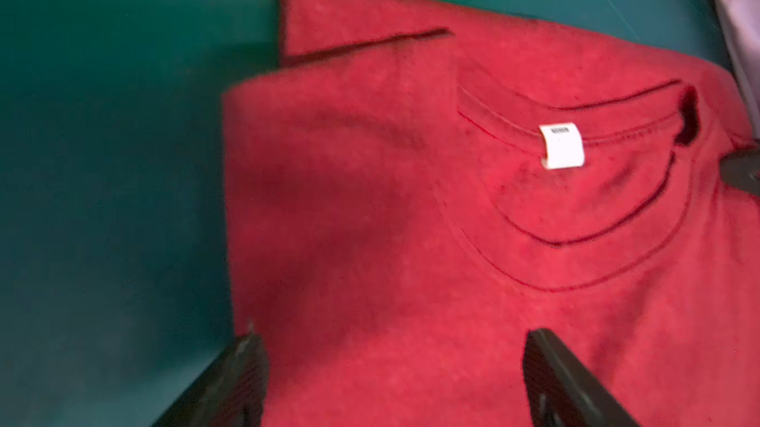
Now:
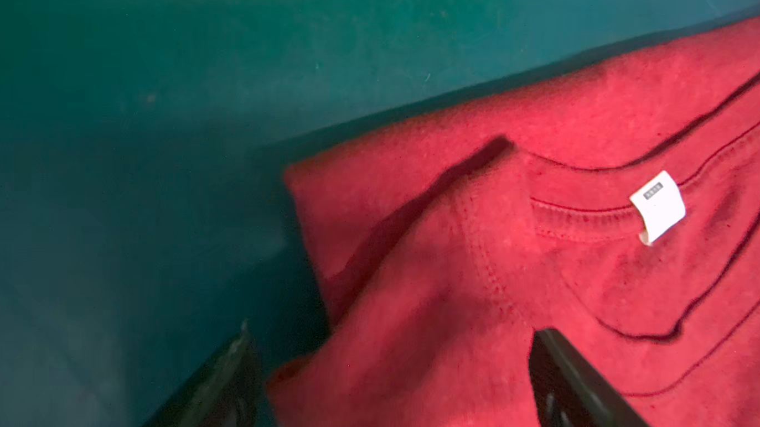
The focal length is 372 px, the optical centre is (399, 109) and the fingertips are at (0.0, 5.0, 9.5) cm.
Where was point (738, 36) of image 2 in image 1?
[652, 50]
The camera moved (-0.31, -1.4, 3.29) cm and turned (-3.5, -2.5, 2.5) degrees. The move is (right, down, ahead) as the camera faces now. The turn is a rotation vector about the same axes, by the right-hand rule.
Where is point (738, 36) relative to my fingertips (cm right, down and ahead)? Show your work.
In image 1: (652, 50)
Lens distortion: small
With the camera's turn undone = (652, 50) rotated by (3.5, 2.5, -2.5) degrees = (676, 12)
Shift in x = 676 − 738 = -62 px
Pixels from centre = 676 − 399 = 277 px
Depth = (focal length × move right − pixels from centre × move ahead) ÷ shift = (372 × (-0.31) − 277 × 3.29) ÷ (-62) = (-115.32 − 911.33) ÷ (-62) = -1026.65 ÷ (-62) = 16.6 cm
Right of the camera ≈ 15.2 cm
Down from the camera ≈ -3.1 cm
From the fingertips = (right, down, depth) − fingertips = (15.2, -3.1, 16.6) − (0.0, 5.0, 9.5) = (15.2, -8.1, 7.1) cm
Between the fingers? no
